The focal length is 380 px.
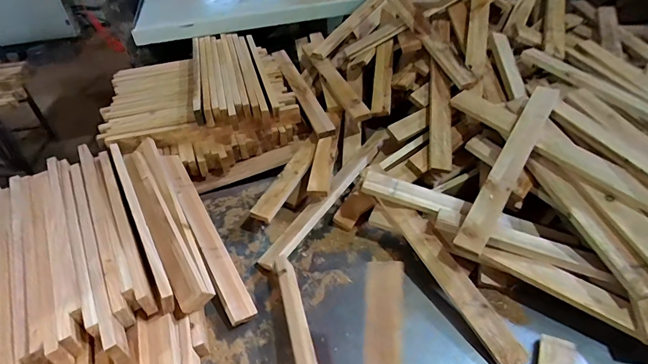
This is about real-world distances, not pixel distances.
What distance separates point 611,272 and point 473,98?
52.2 centimetres

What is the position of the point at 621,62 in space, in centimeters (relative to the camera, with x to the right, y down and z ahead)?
(85.5, -34.4, 109.7)

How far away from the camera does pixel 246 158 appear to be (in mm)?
1068

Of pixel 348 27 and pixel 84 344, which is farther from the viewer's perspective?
pixel 348 27

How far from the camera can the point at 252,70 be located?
1164 millimetres

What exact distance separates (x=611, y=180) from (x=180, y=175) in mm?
940

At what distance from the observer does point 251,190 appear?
104.3 cm

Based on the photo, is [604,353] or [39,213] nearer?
[604,353]

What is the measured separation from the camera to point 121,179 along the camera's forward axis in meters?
0.87

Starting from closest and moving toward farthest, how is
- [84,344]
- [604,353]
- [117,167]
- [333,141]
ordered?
1. [84,344]
2. [604,353]
3. [117,167]
4. [333,141]

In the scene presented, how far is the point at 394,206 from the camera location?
0.85 m

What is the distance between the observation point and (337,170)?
1.08 meters

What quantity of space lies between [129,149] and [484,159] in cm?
88.7

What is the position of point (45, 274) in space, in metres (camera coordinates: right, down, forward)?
(-0.480, 0.160, 0.657)

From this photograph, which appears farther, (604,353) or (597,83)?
(597,83)

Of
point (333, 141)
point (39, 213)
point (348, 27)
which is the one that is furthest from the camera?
point (348, 27)

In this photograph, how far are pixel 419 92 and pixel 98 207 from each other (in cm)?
83.2

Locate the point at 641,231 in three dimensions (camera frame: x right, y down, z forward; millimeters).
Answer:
(570, 89, 685)

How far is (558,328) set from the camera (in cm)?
70.9

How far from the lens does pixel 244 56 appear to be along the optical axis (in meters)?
1.25

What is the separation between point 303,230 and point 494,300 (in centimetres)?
41.6

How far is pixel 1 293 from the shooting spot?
25.07 inches

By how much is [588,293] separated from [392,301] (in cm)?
42.2
